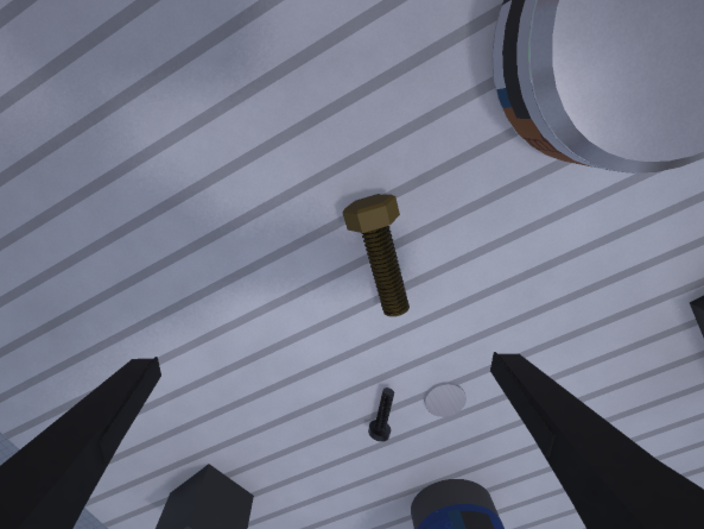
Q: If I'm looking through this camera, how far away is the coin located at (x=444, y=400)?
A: Roughly 19.6 centimetres from the viewpoint.
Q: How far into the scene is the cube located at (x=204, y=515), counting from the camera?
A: 18.5 centimetres from the camera.
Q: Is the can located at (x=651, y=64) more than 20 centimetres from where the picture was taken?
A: nope
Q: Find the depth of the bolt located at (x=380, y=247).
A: Somewhere near 15.0 centimetres.
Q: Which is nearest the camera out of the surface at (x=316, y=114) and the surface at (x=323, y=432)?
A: That's the surface at (x=316, y=114).
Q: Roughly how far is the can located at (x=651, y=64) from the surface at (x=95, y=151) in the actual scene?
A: 18.8 centimetres or so.
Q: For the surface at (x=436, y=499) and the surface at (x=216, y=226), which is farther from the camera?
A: The surface at (x=436, y=499) is further away.
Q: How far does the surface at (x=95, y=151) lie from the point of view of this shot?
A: It's 14.3 centimetres away.
